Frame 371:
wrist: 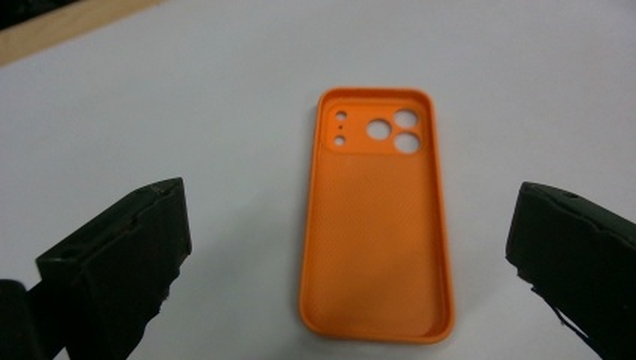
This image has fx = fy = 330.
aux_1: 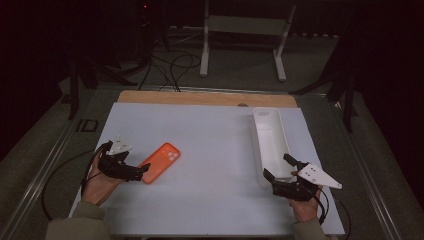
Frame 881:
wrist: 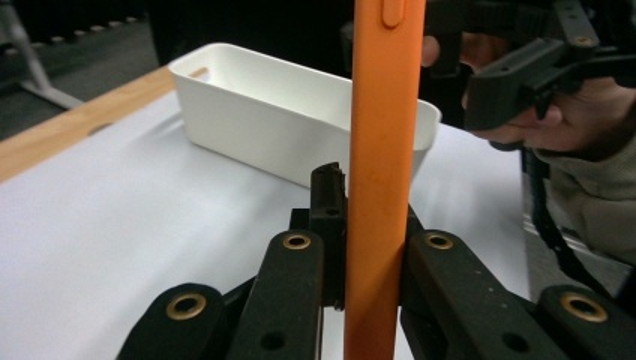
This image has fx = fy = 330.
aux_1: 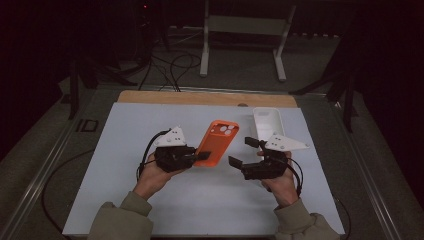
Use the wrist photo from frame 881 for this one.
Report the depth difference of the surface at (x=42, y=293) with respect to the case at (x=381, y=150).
6.9 inches
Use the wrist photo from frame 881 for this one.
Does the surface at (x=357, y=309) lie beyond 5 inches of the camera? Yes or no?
no
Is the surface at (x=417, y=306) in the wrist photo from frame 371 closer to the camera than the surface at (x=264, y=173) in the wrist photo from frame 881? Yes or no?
yes
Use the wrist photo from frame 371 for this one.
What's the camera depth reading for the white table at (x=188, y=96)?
9.6 inches
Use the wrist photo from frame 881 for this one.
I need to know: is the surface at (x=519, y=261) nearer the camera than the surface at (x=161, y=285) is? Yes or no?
no
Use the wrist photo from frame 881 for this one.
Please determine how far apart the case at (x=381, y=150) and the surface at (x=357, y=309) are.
1.6 inches
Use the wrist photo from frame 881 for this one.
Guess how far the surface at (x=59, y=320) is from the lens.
9.2 inches
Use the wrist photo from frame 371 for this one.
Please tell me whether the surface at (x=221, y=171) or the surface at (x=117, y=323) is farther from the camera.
the surface at (x=221, y=171)
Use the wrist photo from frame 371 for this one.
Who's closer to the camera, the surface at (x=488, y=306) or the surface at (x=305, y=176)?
the surface at (x=488, y=306)
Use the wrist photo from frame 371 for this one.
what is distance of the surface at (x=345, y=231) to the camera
7.2 inches
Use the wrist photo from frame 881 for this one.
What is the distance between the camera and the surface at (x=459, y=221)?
13.9 inches
